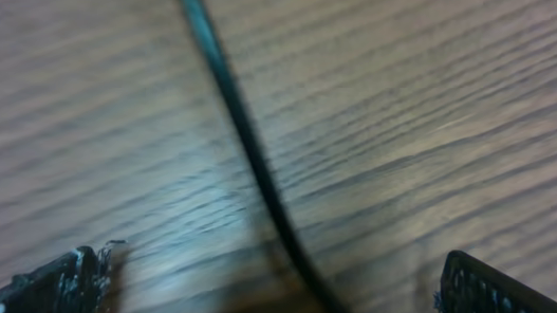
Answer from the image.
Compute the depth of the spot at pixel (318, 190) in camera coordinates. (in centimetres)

about 12 centimetres

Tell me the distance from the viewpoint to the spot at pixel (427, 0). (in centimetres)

about 15 centimetres

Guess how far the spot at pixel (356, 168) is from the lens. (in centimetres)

about 13 centimetres

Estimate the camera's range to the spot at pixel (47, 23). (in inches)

about 5 inches

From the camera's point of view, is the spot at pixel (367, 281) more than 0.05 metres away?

yes

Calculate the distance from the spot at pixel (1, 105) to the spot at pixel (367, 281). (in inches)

about 6 inches

